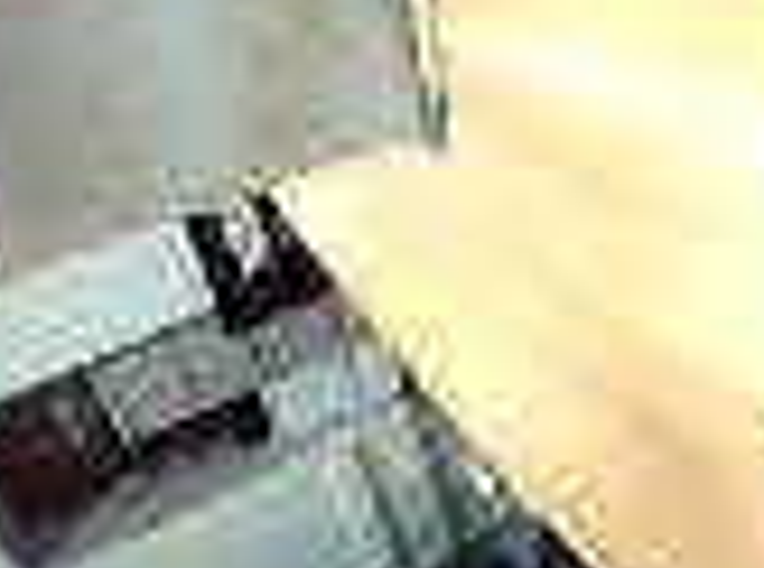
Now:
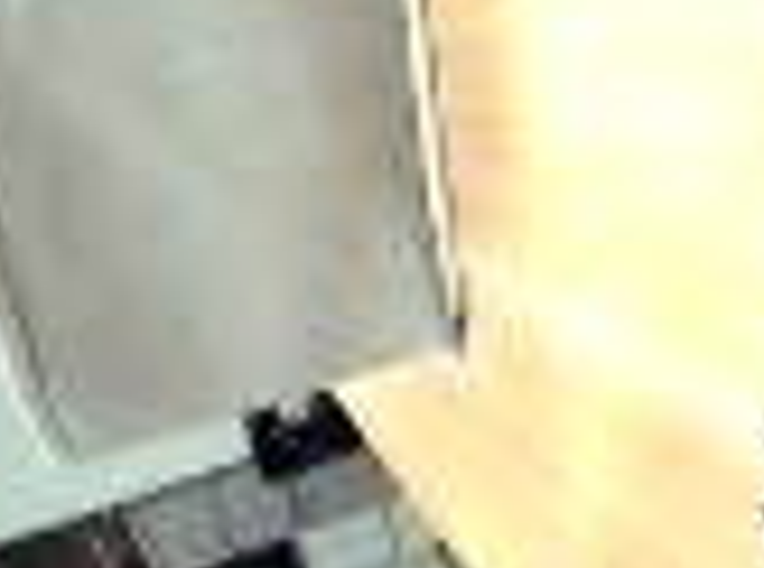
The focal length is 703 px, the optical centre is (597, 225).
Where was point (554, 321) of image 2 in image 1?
[549, 102]
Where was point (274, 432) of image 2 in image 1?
[238, 288]
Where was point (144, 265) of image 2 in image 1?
[52, 31]
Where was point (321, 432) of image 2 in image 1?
[283, 281]
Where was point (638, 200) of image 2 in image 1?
out of view
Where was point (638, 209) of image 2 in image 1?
out of view
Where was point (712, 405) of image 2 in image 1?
out of view
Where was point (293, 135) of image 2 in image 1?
out of view
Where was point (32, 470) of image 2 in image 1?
out of view
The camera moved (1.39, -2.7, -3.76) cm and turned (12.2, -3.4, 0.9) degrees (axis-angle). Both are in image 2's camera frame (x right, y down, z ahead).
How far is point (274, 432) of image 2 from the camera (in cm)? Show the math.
Match in image 1: (238, 288)
Lens distortion: too large to triangulate
Estimated depth ≈ 252.6 cm
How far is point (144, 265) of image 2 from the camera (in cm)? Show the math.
Match in image 1: (52, 31)
Lens distortion: too large to triangulate
Estimated depth ≈ 20.0 cm
